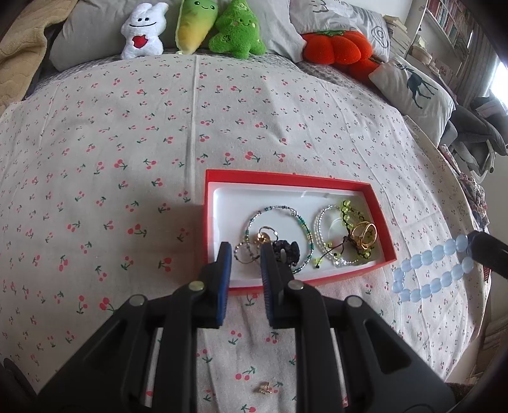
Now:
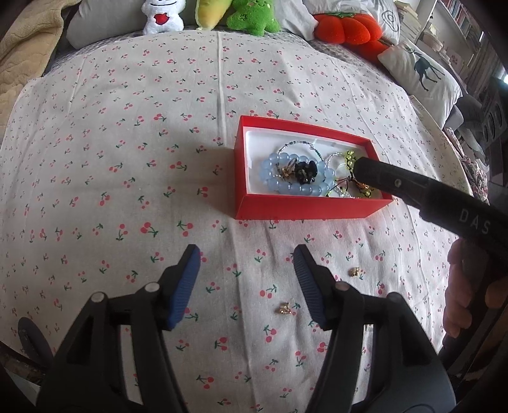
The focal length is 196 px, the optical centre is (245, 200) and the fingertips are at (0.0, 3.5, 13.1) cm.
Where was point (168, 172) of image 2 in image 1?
[125, 238]
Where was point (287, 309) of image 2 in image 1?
[268, 389]
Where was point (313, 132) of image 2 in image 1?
[300, 182]
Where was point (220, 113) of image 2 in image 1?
[189, 158]
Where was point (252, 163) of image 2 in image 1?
[220, 234]
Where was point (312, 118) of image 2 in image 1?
[301, 157]
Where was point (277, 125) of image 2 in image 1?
[253, 178]
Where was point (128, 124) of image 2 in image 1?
[88, 172]
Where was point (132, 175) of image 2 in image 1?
[89, 239]
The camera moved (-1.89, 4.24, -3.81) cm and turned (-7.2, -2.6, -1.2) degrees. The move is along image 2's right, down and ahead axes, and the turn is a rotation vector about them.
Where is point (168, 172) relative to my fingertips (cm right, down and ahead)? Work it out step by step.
Match in image 1: (125, 238)
Lens distortion: too large to triangulate
Depth ~ 19.7 cm
Right of the camera ~ -8.3 cm
Down from the camera ~ -2.9 cm
From the fingertips = (right, down, depth) - fingertips = (-8.3, -2.9, 19.7) - (0.0, 3.5, 13.1) = (-8.3, -6.4, 6.6) cm
Would the fingertips close on that exact spot? no
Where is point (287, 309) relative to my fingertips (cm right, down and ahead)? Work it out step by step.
Match in image 1: (268, 389)
Lens distortion: too large to triangulate
Depth ~ 16.4 cm
Right of the camera ~ 4.1 cm
Down from the camera ~ 10.6 cm
From the fingertips = (right, down, depth) - fingertips = (4.1, 10.6, 16.4) - (0.0, 3.5, 13.1) = (4.1, 7.1, 3.3) cm
Would the fingertips close on that exact spot? no
